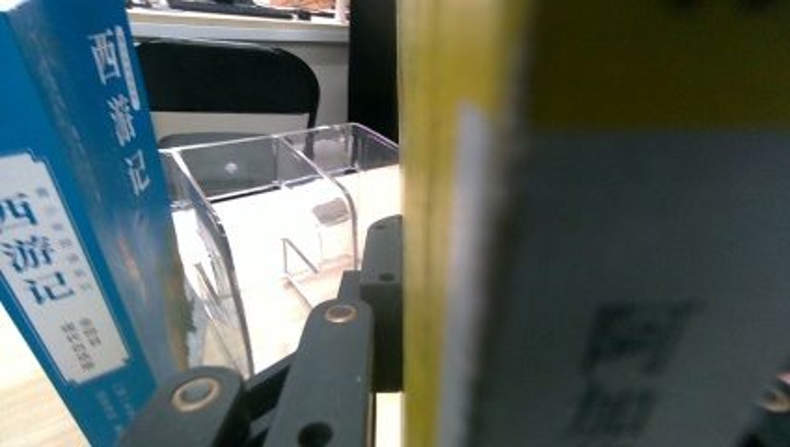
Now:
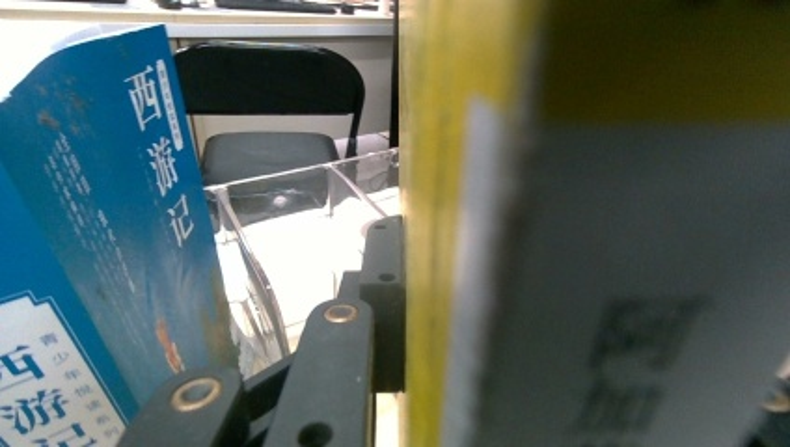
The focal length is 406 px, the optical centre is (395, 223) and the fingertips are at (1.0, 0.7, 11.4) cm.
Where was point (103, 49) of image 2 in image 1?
[70, 4]
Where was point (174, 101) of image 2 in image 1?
[132, 67]
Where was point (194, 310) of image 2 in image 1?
[151, 260]
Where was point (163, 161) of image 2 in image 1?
[121, 115]
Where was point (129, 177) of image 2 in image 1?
[92, 119]
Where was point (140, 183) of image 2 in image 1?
[102, 128]
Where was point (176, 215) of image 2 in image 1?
[133, 165]
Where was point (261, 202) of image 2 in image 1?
[214, 168]
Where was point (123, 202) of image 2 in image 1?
[88, 138]
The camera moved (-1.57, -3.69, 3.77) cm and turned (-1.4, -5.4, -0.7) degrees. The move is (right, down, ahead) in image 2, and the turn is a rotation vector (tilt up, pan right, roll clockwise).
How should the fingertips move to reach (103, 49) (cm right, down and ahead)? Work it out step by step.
In image 1: (70, 4)
Lens distortion: small
Corrected for the turn = (70, 4) rotated by (1.4, 5.4, 0.7) degrees = (127, 3)
Disparity in y = 3 - 49 = -46 px
Pixels from centre = 3 - 223 = -220 px
Depth = (focal length * move down - pixels from centre * move ahead) / disparity = (406 * (-3.69) - (-220) * 3.77) / (-46) = (-1498.14 - (-829.4)) / (-46) = -668.74 / (-46) = 14.5 cm
Right of the camera ≈ -10.5 cm
Down from the camera ≈ -6.4 cm
From the fingertips = (right, down, depth) - fingertips = (-10.5, -6.4, 14.5) - (1.0, 0.7, 11.4) = (-11.5, -7.1, 3.1) cm
Between the fingers? no
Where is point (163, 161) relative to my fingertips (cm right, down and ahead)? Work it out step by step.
In image 1: (121, 115)
Lens distortion: small
Corrected for the turn = (121, 115) rotated by (1.4, 5.4, 0.7) degrees = (173, 108)
Disparity in y = 108 - 161 = -53 px
Pixels from centre = 108 - 223 = -115 px
Depth = (focal length * move down - pixels from centre * move ahead) / disparity = (406 * (-3.69) - (-115) * 3.77) / (-53) = (-1498.14 - (-433.55)) / (-53) = -1064.59 / (-53) = 20.1 cm
Right of the camera ≈ -11.6 cm
Down from the camera ≈ -3.2 cm
From the fingertips = (right, down, depth) - fingertips = (-11.6, -3.2, 20.1) - (1.0, 0.7, 11.4) = (-12.6, -3.9, 8.7) cm
Between the fingers? no
